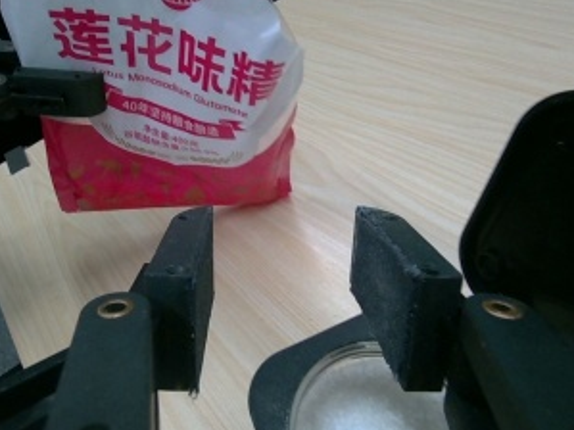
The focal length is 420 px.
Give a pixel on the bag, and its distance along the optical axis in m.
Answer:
[169,89], 0.202 m

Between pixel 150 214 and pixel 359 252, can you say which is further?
pixel 150 214

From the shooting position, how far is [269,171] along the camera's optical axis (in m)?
0.288

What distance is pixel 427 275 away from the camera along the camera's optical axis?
74 mm

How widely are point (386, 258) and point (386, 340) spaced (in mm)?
17

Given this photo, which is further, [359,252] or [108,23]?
[108,23]

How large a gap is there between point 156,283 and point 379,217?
5.1 centimetres

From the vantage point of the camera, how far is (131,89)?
0.661 ft

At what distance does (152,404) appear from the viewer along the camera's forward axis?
5.0 cm

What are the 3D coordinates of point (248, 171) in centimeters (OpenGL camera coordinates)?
(-2.6, 2.9, -28.1)

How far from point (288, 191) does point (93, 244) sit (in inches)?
6.33

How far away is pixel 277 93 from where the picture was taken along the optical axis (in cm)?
20.5

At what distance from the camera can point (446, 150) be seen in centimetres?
32.1

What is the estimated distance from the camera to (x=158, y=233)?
0.314 meters

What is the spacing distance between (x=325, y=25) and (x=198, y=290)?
480 millimetres

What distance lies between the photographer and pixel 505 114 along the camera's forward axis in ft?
1.105

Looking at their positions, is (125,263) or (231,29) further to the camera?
(125,263)

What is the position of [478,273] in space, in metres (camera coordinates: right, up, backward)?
(0.062, -0.019, -0.143)
